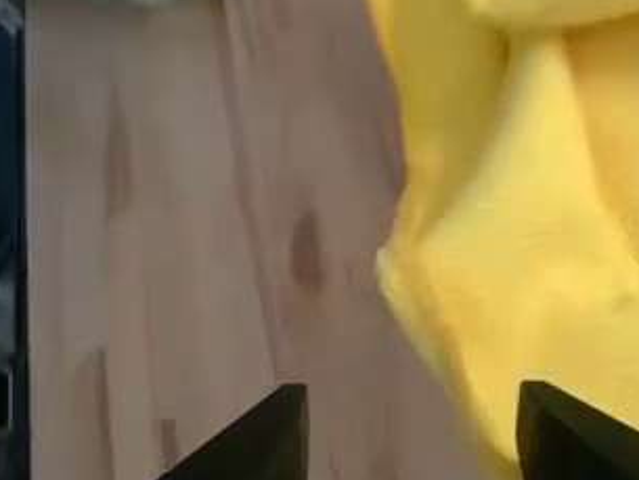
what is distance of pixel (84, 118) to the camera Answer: 45.0 cm
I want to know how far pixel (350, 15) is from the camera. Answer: 28.5 cm
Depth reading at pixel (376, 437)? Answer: 22.8 cm
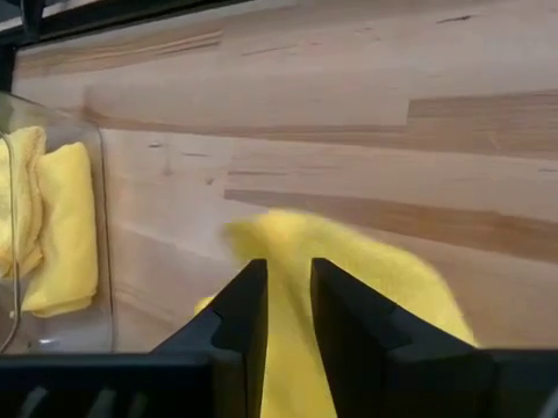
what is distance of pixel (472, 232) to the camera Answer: 18.6 cm
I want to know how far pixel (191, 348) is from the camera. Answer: 5.8 cm
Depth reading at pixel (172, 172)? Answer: 30.2 cm
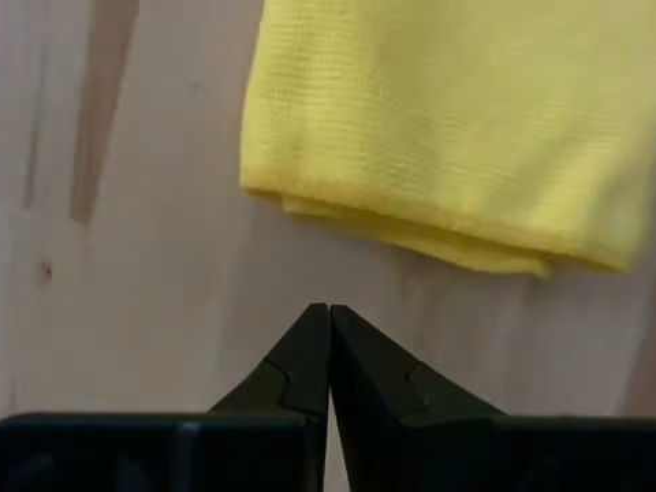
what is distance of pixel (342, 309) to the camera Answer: 10.0 cm
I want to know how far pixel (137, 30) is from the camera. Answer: 11.2 cm
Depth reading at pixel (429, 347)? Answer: 13.6 cm
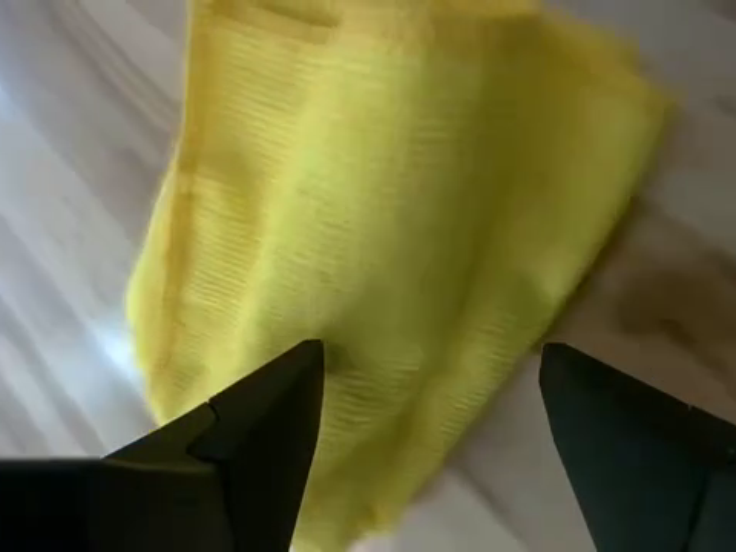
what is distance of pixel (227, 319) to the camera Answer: 13.9 cm
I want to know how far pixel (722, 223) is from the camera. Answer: 8.8 cm
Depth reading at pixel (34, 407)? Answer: 23.7 cm
